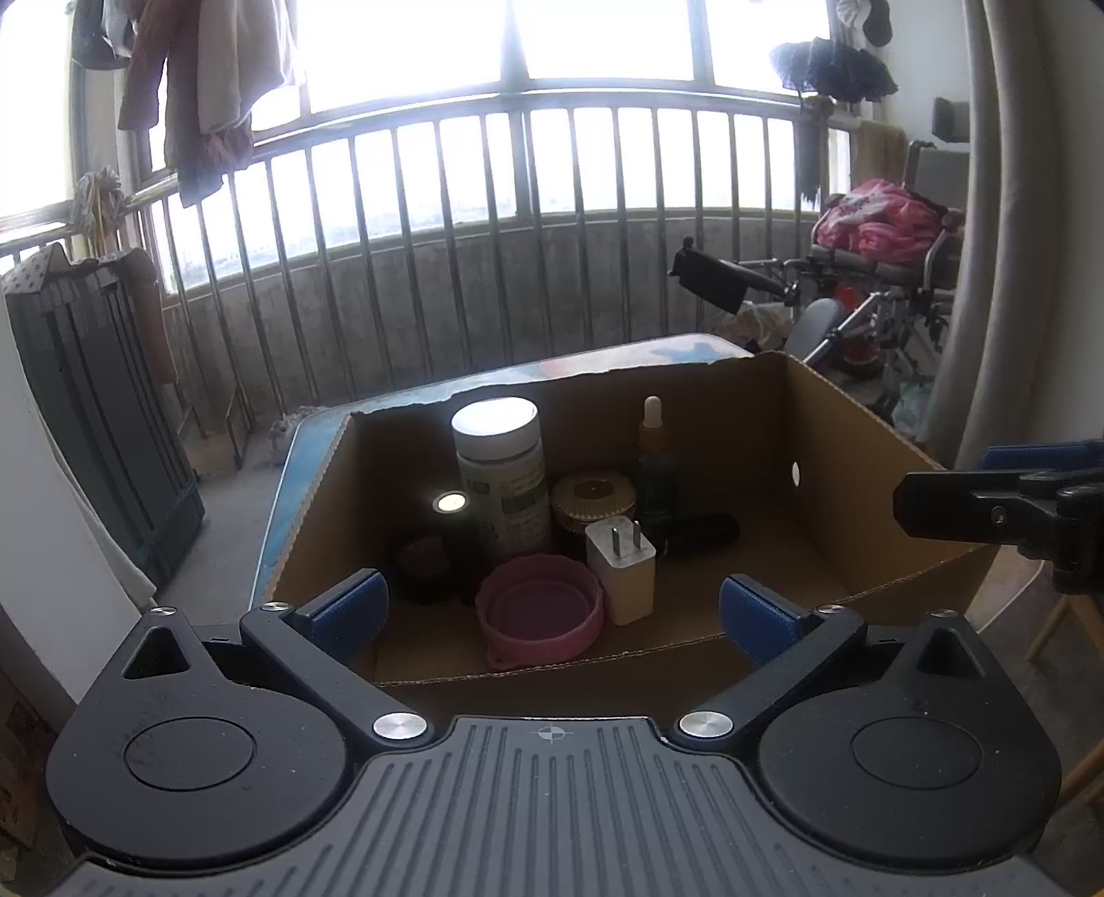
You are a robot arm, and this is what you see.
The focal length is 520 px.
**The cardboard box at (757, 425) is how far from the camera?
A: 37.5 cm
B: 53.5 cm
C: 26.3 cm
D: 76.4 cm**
A

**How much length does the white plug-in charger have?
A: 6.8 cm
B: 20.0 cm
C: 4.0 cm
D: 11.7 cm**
A

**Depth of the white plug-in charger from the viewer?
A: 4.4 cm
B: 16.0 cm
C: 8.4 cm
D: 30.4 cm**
D

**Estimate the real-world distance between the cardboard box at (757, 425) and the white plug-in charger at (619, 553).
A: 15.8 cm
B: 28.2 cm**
A

